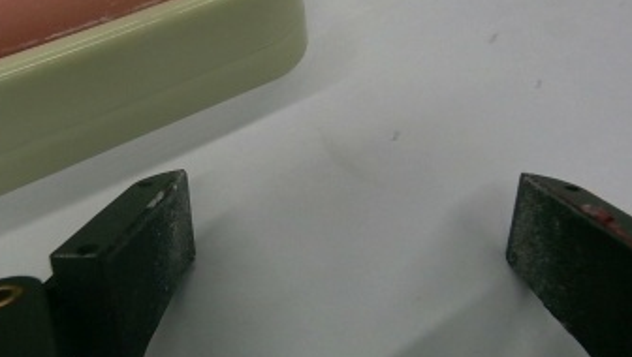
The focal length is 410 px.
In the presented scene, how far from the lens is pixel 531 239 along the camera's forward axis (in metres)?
0.082

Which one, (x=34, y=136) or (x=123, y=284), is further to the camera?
(x=34, y=136)

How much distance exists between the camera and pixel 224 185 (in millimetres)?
109

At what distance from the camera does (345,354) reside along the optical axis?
0.295ft

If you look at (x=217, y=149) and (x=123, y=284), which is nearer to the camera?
(x=123, y=284)

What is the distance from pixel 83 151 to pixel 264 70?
0.055m

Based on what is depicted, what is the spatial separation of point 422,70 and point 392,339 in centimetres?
8.1

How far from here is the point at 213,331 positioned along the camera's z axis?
0.300 feet

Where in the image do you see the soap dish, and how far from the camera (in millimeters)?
(117, 87), 100 millimeters

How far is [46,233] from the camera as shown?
0.102 meters

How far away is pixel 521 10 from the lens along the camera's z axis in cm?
14.3

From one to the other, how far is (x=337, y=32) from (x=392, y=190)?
6.0 cm

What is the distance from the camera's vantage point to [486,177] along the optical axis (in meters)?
0.111

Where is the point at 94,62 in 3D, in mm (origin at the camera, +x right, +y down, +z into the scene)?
(-51, -27, 92)

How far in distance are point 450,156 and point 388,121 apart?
0.020 metres

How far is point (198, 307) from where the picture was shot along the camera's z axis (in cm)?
9.4

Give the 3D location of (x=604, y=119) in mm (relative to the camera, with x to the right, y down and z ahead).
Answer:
(86, -18, 122)
